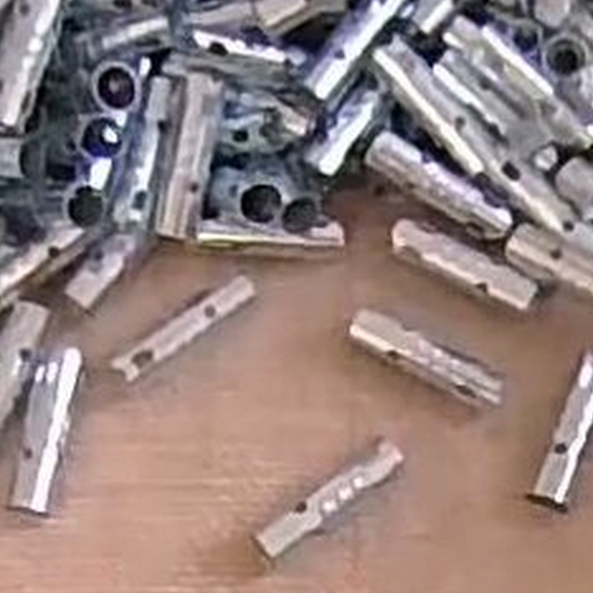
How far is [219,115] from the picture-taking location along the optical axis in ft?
1.12

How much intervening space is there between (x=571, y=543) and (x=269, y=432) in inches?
2.96

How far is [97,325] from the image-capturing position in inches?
13.59

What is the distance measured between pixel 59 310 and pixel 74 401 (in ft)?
0.08

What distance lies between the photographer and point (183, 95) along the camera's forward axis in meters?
0.34

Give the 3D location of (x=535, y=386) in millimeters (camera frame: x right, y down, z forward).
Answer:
(58, 22, 337)

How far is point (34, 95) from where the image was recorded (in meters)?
0.33

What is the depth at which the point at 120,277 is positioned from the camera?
348 mm

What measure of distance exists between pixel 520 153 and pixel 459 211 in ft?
0.07

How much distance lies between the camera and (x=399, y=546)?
32.3cm

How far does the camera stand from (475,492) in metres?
0.33

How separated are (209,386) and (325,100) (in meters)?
0.07

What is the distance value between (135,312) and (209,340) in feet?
0.06

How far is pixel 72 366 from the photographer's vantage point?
33.8 cm

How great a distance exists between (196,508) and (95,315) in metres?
0.05

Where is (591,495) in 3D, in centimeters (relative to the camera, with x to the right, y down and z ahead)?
(6.9, 4.6, 32.5)

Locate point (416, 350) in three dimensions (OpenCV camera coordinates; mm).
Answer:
(29, 13, 336)

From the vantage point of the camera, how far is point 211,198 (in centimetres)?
34.5
